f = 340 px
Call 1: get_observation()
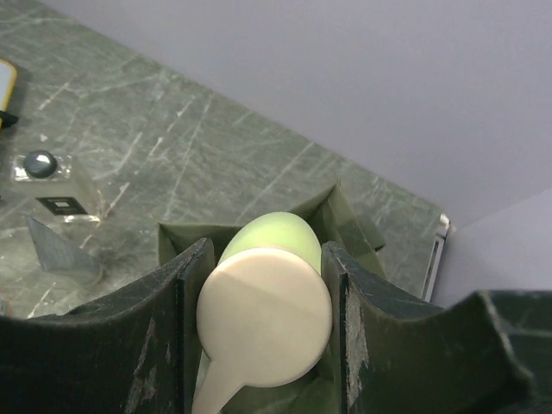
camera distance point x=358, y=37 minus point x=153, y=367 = 42.6cm
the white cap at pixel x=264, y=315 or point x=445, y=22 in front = The white cap at pixel x=264, y=315
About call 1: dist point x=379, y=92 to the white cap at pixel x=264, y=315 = 53.4cm
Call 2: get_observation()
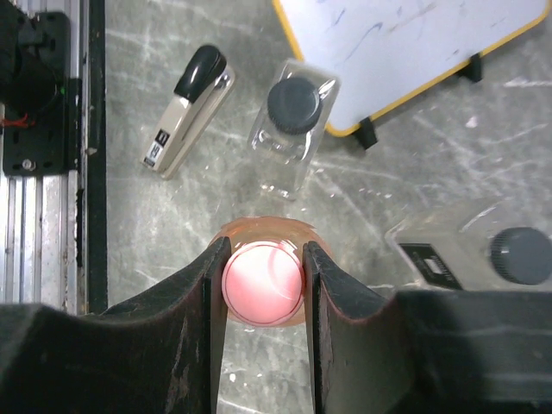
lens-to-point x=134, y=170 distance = 39.2cm
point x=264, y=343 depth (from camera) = 36.9cm
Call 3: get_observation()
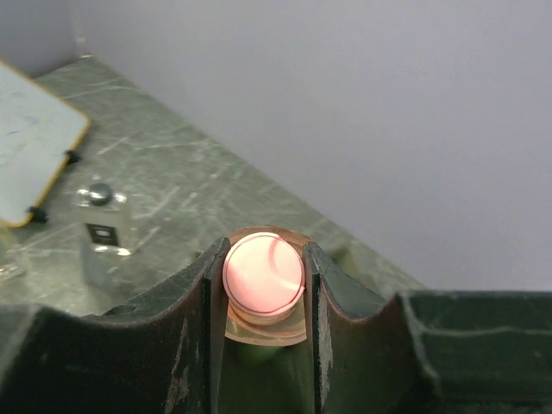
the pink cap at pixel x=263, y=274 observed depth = 11.9cm
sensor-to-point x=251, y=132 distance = 78.7cm
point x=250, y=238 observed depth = 12.4cm
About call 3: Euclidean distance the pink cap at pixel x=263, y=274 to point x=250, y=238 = 1.4cm
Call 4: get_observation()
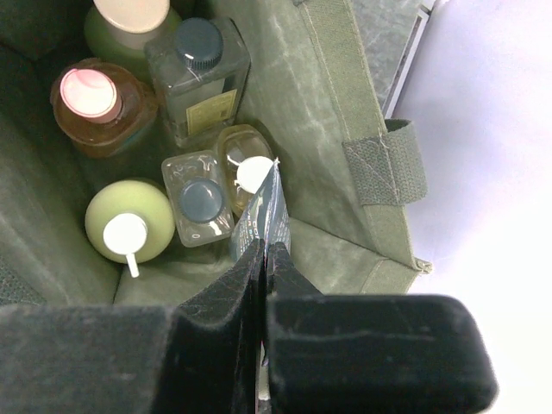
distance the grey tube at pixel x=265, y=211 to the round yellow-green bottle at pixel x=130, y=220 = 15.6cm
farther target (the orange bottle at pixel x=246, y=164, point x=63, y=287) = The orange bottle at pixel x=246, y=164
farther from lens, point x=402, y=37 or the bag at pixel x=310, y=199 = Point x=402, y=37
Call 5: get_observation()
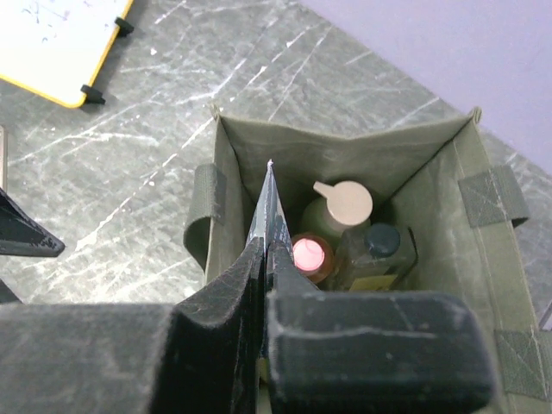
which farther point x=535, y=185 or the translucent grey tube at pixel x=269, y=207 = Point x=535, y=185
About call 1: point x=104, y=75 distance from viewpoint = 70.0cm
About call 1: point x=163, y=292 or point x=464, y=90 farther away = Point x=464, y=90
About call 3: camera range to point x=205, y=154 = 83.8cm
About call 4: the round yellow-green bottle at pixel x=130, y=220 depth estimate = 25.7cm
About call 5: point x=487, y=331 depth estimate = 24.3cm
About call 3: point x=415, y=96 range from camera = 53.0cm
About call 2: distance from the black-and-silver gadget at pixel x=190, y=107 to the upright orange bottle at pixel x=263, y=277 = 27.8cm
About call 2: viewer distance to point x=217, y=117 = 40.0cm
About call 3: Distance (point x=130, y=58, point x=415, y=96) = 70.5cm
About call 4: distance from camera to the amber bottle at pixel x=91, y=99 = 20.5cm
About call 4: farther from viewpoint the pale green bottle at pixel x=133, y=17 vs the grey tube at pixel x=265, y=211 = The pale green bottle
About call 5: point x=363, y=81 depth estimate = 61.0cm
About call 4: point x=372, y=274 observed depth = 19.0cm
